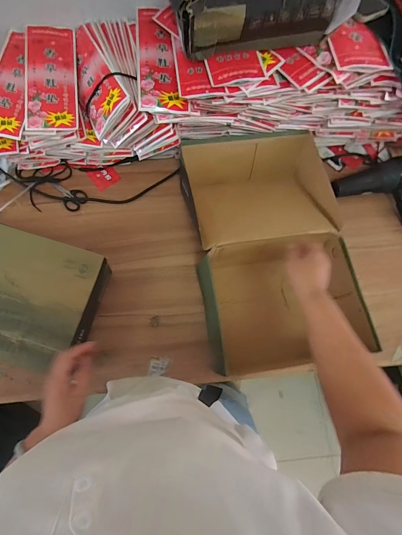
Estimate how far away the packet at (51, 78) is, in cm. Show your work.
Edge pixels: (49, 26), (49, 131)
Actual size ≈ 25.4 cm
Size in the image = 131 - 26 = 105 px
Focal length ≈ 280 px
Distance = focal length × actual size / size in the image = 280 × 25.4 / 105 = 67.7 cm
